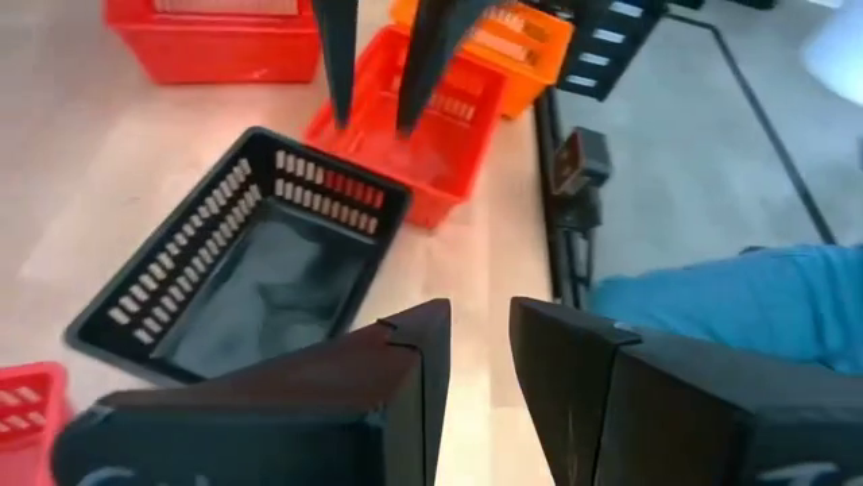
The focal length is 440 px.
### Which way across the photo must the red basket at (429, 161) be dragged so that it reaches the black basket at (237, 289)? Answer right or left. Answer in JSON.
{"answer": "left"}

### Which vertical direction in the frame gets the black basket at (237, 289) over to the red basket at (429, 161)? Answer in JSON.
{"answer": "up"}

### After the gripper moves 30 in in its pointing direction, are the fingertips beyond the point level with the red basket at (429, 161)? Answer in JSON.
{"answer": true}

